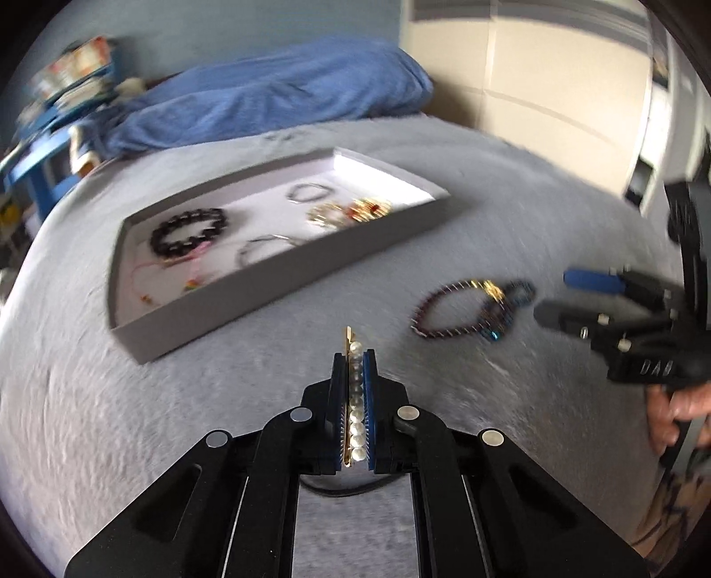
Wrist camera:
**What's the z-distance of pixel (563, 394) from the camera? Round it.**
12 centimeters

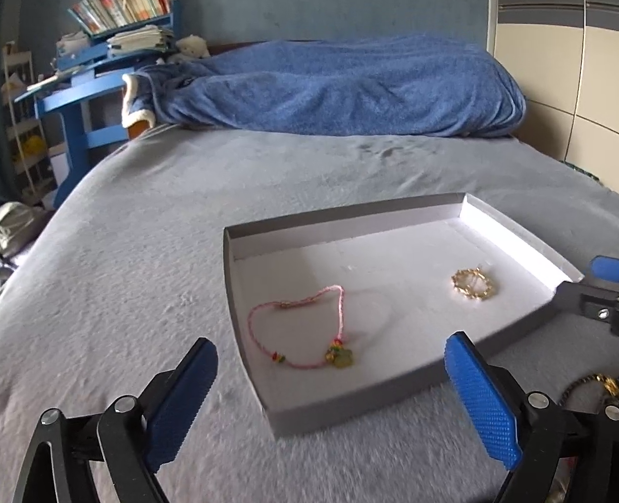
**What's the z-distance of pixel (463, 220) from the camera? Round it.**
35 centimeters

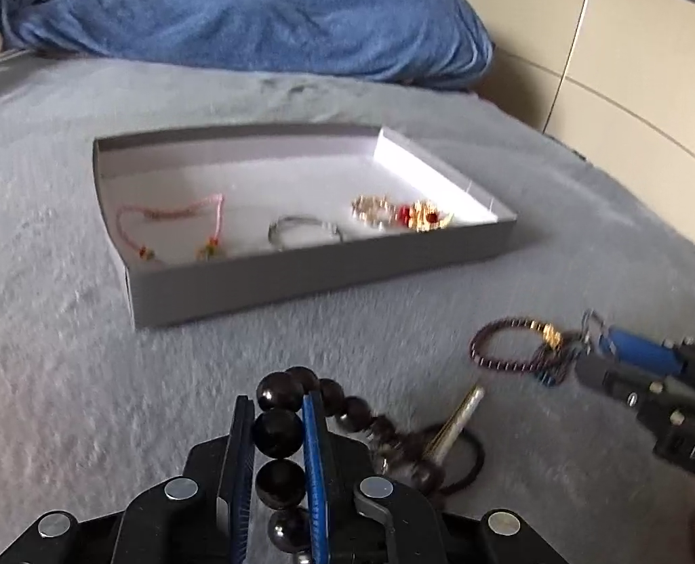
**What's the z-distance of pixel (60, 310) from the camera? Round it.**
18 centimeters

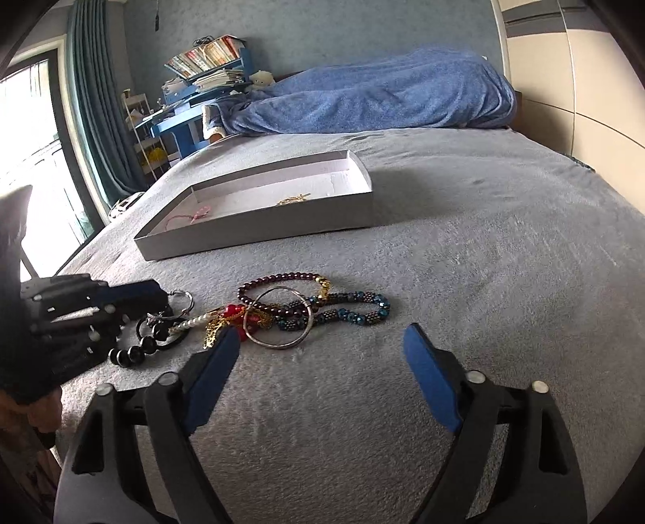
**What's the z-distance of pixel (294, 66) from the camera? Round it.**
136 centimeters

